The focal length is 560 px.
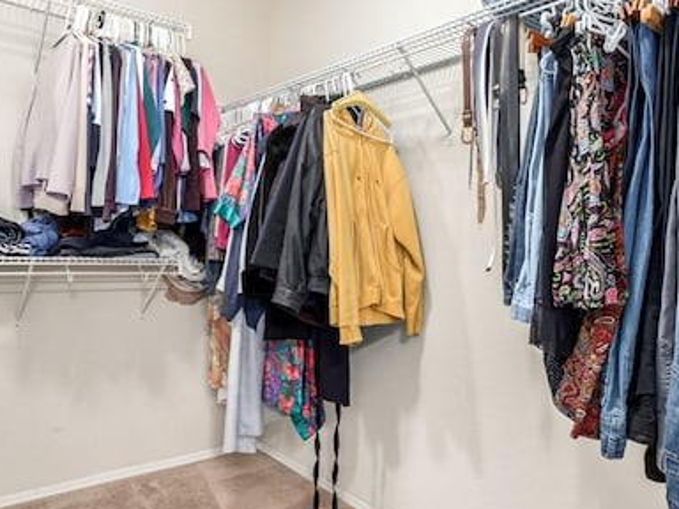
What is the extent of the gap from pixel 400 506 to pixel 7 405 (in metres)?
1.66

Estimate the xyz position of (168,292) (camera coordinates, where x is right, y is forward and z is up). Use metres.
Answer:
(-0.83, 2.68, -0.18)

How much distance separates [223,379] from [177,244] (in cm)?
70

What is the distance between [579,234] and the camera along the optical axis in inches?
44.2

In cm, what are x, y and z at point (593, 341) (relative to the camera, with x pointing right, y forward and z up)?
(51, 114, -18)

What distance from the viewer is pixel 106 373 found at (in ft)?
8.33

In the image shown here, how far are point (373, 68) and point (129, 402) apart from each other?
1.87 meters

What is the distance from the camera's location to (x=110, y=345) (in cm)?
255

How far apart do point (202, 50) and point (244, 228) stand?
4.18ft

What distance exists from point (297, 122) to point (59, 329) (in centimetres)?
141

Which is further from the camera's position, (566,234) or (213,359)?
(213,359)

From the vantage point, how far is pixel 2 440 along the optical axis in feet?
7.43

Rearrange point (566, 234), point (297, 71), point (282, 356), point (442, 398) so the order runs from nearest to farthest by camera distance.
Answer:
point (566, 234) → point (442, 398) → point (282, 356) → point (297, 71)

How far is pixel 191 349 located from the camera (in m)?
2.80

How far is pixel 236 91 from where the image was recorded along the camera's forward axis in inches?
117

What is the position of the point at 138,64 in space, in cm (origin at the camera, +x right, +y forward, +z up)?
(-79, 219, 75)

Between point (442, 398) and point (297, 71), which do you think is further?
point (297, 71)

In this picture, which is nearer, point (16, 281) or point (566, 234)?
point (566, 234)

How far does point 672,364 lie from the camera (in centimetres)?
96

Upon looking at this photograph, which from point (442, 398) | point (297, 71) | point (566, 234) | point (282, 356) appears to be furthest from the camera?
point (297, 71)

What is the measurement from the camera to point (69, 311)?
7.99ft

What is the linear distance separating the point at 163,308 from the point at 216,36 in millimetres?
1429

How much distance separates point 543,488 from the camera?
1.69 metres
